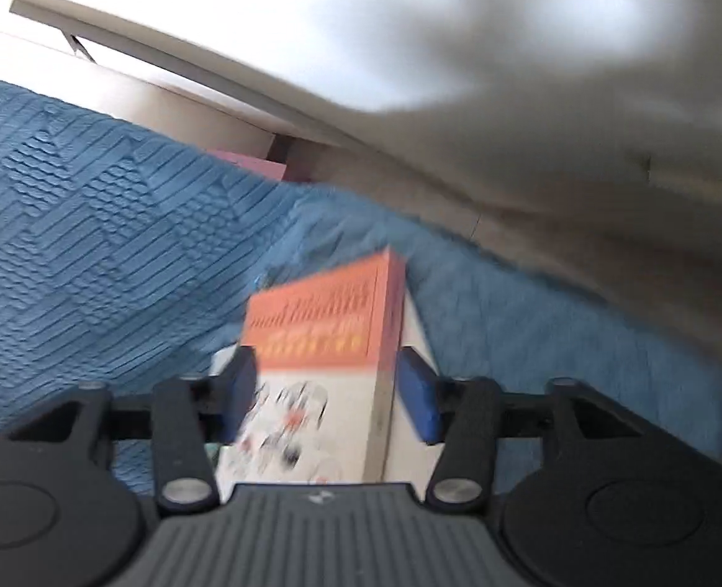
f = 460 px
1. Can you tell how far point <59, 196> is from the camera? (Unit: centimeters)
Its depth is about 29.0 centimeters.
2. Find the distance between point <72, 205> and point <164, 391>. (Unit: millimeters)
~293 millimeters
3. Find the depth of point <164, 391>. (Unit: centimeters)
That's 8.2 centimeters.
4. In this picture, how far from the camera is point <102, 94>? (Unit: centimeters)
It's 83.1 centimeters away.
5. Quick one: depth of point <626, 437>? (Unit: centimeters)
I'd say 7.0 centimeters.
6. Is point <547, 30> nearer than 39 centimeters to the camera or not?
yep
